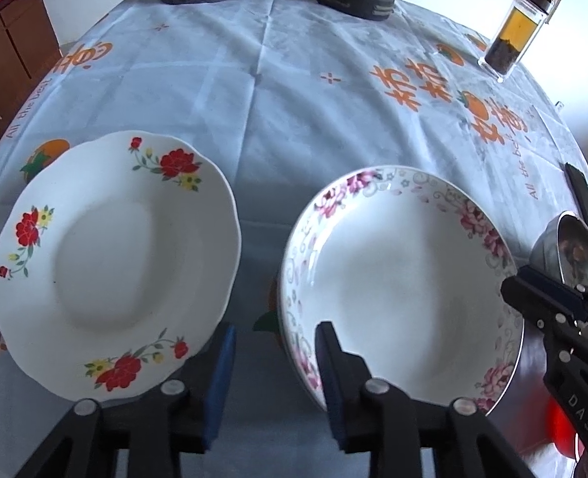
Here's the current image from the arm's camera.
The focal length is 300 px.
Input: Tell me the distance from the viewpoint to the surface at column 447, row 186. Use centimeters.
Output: 19.2 cm
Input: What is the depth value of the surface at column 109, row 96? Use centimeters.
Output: 23.5 cm
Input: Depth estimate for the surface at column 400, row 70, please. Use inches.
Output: 12.5 in
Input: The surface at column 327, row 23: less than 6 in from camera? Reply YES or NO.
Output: NO
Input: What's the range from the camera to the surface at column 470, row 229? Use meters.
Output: 0.195 m
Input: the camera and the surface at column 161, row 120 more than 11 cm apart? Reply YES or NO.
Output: YES
